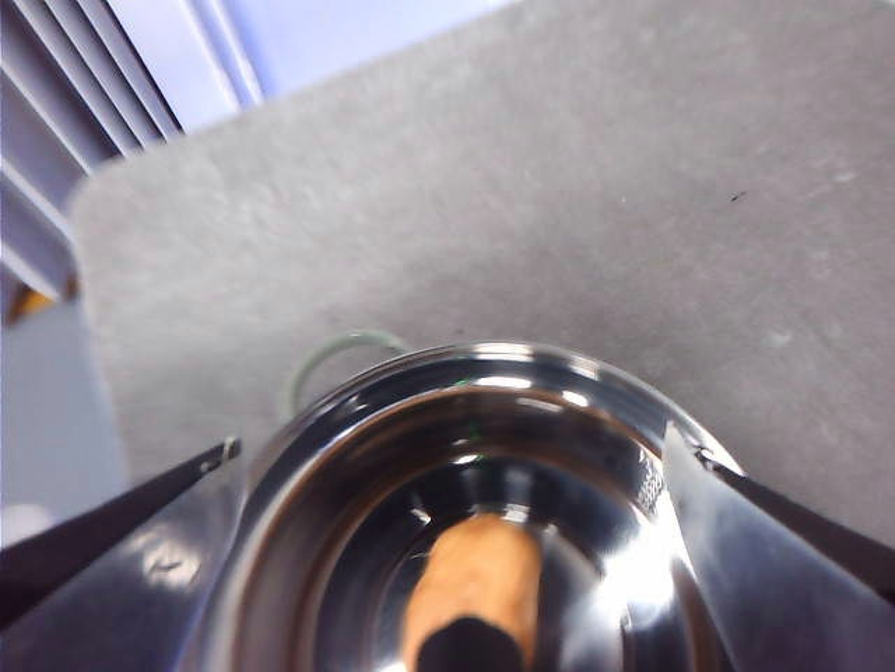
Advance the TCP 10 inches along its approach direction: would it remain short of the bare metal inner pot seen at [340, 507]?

nope

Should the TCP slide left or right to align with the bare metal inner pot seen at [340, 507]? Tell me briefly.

The bare metal inner pot seen at [340, 507]? left.

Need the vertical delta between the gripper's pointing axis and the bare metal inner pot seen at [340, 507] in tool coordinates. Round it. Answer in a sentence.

The bare metal inner pot seen at [340, 507] is 5 inches down.

